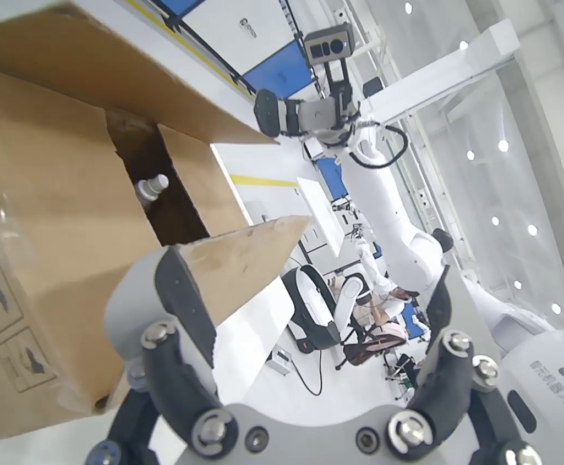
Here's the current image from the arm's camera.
Query: depth check: the point at (x=416, y=136) beyond the point at (x=166, y=52)?
Result: Yep.
Query: Looking at this photo, what's the depth of the point at (x=507, y=378)? Roughly is fine.
Result: 333 millimeters.
Query: What is the distance between the camera and the point at (x=89, y=159)? Roughly is fine.
Result: 223 millimeters.
Query: For my depth test, please say which of the point at (x=371, y=348) and the point at (x=516, y=341) is the farther object.
Result: The point at (x=371, y=348).
Query: Tell me how far into the scene the point at (x=249, y=325) sits, measured from the camera. Roughly is fine.
Result: 594 millimeters.
Query: If you measured straight from the point at (x=89, y=159) to the point at (x=249, y=325) with a ruler, what would you get? Roughly is fine.
Result: 465 millimeters.
